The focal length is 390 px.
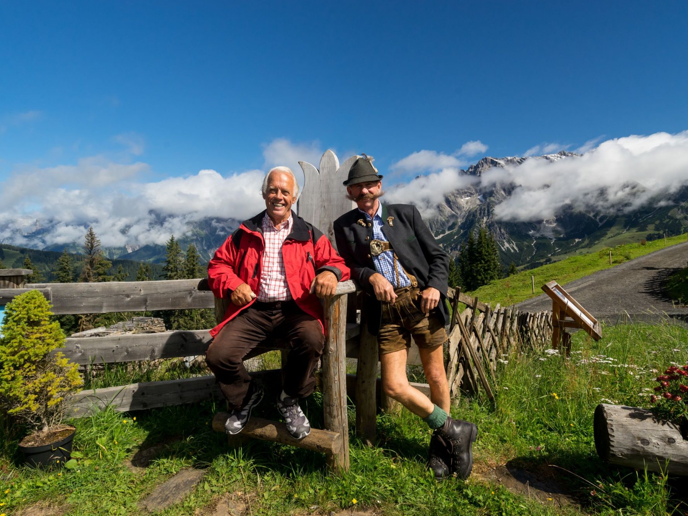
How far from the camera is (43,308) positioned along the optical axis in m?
3.60

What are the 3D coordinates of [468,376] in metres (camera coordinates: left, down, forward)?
(-1.49, 1.42, 4.62)

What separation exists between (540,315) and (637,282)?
89.5ft

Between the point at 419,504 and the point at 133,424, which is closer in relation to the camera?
the point at 419,504

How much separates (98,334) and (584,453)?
46.5 ft

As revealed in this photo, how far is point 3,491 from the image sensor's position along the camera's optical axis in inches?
124

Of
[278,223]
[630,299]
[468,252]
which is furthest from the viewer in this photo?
[468,252]

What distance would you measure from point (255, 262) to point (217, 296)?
0.53 metres

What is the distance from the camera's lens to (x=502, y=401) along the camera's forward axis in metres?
4.47

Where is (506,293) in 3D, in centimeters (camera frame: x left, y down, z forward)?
(-1535, 330, 3645)

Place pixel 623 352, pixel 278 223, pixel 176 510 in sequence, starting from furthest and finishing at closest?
pixel 623 352 → pixel 278 223 → pixel 176 510

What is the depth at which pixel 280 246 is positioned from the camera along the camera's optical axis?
353 cm

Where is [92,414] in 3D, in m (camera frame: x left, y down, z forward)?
(2.50, 1.55, 3.96)

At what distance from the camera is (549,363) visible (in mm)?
5498

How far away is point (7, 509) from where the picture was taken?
299 cm

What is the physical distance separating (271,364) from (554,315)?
185 inches

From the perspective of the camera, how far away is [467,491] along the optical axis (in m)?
3.03

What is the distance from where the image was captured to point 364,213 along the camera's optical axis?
359cm

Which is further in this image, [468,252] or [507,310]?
[468,252]

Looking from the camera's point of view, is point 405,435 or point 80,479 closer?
point 80,479

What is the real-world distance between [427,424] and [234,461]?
1.76m

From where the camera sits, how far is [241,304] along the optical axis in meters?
3.30

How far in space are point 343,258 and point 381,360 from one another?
0.99 meters
